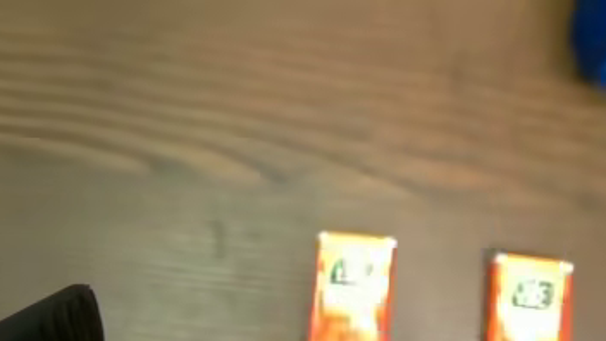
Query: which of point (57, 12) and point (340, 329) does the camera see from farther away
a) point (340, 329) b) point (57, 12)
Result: b) point (57, 12)
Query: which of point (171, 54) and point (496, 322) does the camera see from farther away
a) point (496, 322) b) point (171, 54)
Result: b) point (171, 54)
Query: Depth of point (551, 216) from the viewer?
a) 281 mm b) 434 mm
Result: a) 281 mm
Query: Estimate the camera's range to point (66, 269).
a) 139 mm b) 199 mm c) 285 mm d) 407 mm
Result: c) 285 mm
